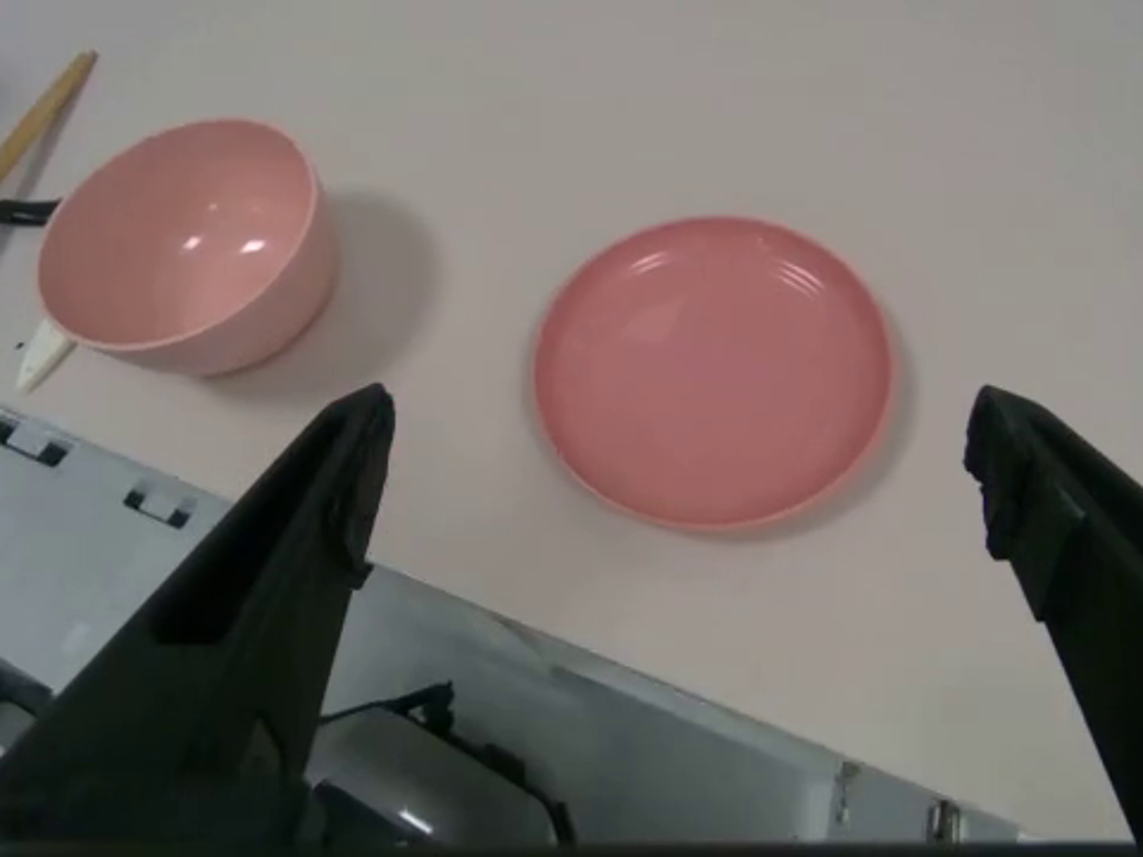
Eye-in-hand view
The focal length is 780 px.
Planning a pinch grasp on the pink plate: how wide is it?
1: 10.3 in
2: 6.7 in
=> 2
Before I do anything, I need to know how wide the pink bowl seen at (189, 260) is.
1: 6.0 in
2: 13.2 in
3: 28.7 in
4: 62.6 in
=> 1
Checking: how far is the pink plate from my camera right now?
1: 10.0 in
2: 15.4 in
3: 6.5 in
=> 2
